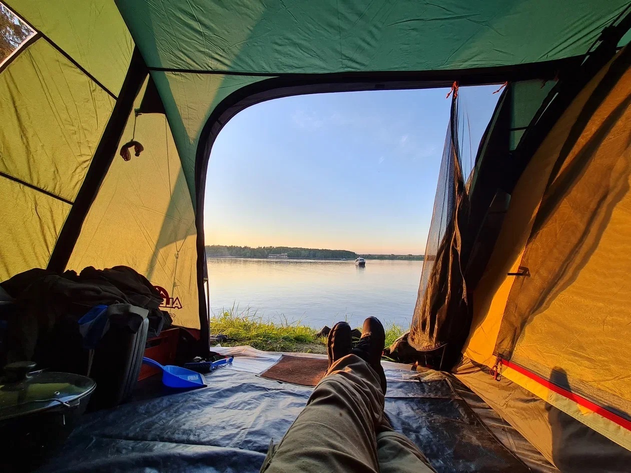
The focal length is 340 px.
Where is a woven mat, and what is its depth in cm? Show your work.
Location: (297, 370)
Opposite edges: (260, 374), (328, 368)
Size in pixels = sqrt((328 - 260)^2 + (374 - 368)^2) = 68 px
True size: about 29.9 cm
Distance = focal length * true size / size in pixels = 340 * 29.9 / 68 = 149.5 cm
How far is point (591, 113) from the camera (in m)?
0.989
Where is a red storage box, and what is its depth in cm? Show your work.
Location: (160, 351)
Opposite edges: (139, 380), (176, 328)
Size in pixels = sqrt((176 - 139)^2 + (380 - 328)^2) = 64 px
True size: about 26.8 cm
Distance = focal length * true size / size in pixels = 340 * 26.8 / 64 = 142.4 cm
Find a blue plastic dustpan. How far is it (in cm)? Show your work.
Location: (177, 375)
Opposite edges: (142, 362), (205, 385)
Size in pixels = sqrt((205 - 142)^2 + (385 - 362)^2) = 67 px
True size: about 24.4 cm
Distance = focal length * true size / size in pixels = 340 * 24.4 / 67 = 123.8 cm
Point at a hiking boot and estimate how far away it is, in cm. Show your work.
Location: (372, 347)
Opposite edges: (369, 317), (384, 393)
Size in pixels = sqrt((384 - 369)^2 + (393 - 317)^2) = 77 px
True size: about 29.1 cm
Distance = focal length * true size / size in pixels = 340 * 29.1 / 77 = 128.5 cm
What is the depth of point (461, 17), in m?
1.088
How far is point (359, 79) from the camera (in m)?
1.375
